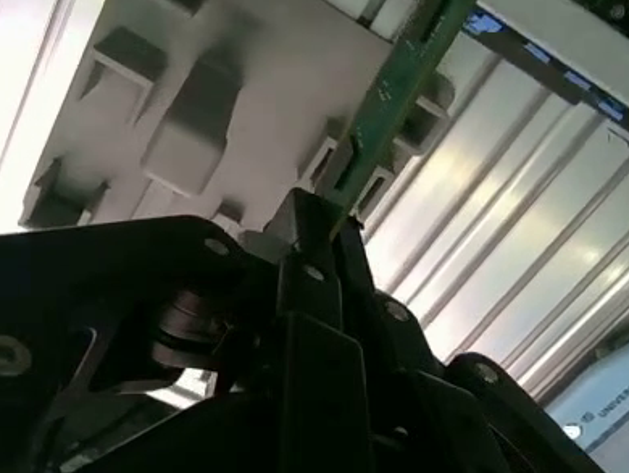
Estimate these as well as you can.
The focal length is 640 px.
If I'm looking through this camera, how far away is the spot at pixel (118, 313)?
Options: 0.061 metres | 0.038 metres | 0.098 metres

0.098 metres

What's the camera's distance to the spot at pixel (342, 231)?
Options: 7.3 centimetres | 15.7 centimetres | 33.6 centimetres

15.7 centimetres

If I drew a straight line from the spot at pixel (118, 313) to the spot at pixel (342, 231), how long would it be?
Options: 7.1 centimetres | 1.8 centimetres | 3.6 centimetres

7.1 centimetres

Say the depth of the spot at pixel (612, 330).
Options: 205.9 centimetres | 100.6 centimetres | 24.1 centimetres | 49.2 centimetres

49.2 centimetres

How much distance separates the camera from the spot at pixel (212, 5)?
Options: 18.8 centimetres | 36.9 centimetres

36.9 centimetres

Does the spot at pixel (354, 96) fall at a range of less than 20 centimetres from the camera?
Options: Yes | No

No

